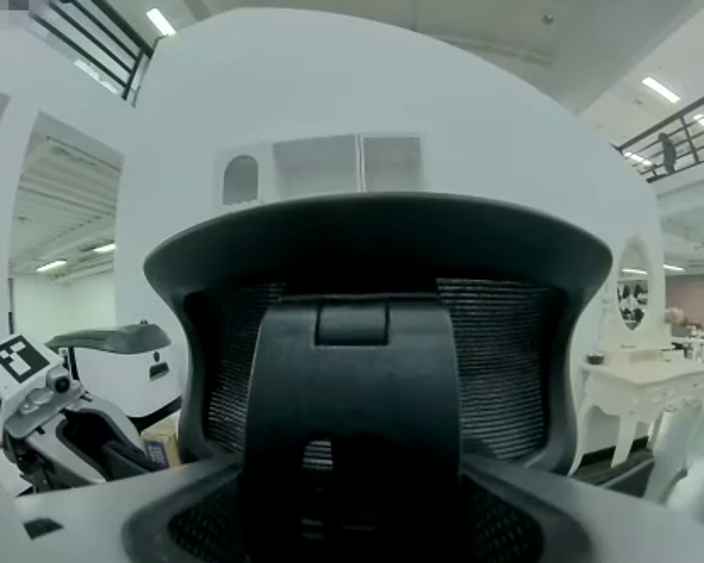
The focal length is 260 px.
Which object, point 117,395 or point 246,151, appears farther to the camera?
point 246,151

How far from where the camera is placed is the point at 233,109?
54.97 inches

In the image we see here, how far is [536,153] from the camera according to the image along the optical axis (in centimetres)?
126.2

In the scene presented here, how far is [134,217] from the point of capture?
4.735 feet

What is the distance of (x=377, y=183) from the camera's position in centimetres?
133.1

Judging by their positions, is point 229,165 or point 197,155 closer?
point 229,165

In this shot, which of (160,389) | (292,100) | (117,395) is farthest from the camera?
(292,100)

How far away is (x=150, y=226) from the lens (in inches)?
55.63

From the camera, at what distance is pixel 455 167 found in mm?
1227

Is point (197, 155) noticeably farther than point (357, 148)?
Yes

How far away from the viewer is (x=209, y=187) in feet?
4.475

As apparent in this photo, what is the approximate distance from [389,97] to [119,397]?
1.967 meters

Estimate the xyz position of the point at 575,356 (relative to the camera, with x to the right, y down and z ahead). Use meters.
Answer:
(1.398, 0.409, 1.237)

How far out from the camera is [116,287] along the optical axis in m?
1.415

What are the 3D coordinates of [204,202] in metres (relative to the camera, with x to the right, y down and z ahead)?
(-0.838, -0.477, 1.362)

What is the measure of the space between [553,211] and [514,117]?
61.0 centimetres

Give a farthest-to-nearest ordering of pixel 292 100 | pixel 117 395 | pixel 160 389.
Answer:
pixel 292 100 → pixel 160 389 → pixel 117 395

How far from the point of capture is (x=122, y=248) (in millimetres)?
1435

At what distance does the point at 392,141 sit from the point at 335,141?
0.270 metres

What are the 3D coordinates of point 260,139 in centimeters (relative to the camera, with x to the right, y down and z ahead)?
(-50.1, -80.4, 134.1)

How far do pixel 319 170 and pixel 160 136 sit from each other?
1.262 m

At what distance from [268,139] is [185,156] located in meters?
0.601

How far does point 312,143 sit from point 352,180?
0.263m
